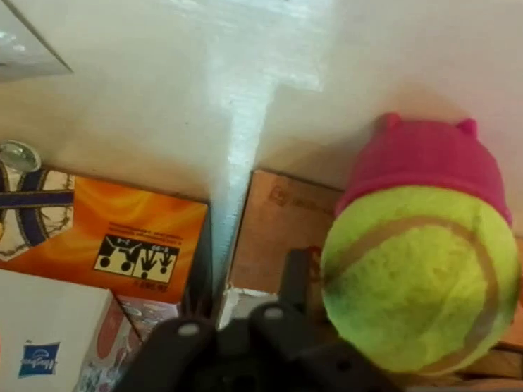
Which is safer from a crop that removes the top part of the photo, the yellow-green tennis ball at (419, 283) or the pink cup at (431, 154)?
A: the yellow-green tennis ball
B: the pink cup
A
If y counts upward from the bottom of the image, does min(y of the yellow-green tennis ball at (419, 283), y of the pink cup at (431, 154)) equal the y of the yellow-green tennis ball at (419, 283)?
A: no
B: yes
B
